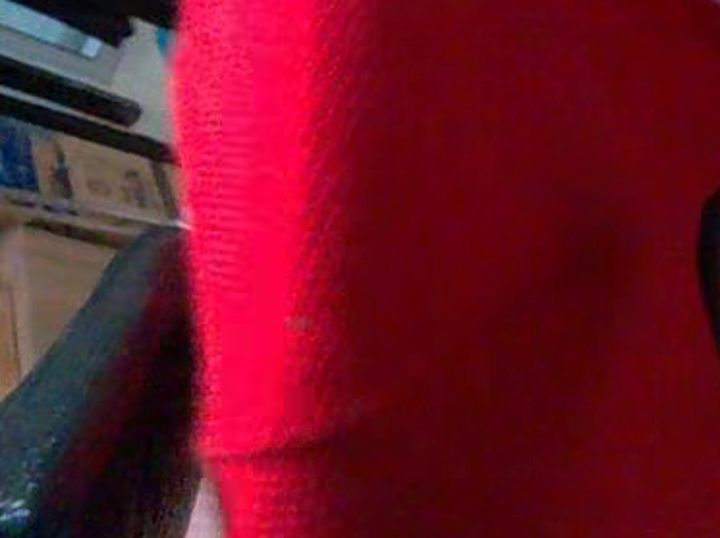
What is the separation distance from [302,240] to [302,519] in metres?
0.024

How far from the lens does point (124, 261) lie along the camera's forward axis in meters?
0.085

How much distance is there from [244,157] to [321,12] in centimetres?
1.2

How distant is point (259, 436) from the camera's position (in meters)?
0.063

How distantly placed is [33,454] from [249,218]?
0.024 m

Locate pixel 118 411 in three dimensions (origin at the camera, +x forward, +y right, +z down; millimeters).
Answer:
(67, -19, 11)

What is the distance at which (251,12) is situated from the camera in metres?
0.059

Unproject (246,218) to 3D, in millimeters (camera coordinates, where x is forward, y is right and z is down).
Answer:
(60, -8, -4)

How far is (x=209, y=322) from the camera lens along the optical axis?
2.49 inches

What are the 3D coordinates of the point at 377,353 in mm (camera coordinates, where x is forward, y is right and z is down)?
(63, 1, 7)

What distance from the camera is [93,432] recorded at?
65mm

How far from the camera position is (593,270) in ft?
0.323

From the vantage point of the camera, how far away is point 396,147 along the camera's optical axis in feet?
0.205

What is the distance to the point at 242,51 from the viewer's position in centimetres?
6.0

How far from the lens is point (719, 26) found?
10.2 cm

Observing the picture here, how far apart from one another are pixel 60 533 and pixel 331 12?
43mm

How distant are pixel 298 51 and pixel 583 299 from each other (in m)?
0.055

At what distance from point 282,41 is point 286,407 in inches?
1.09
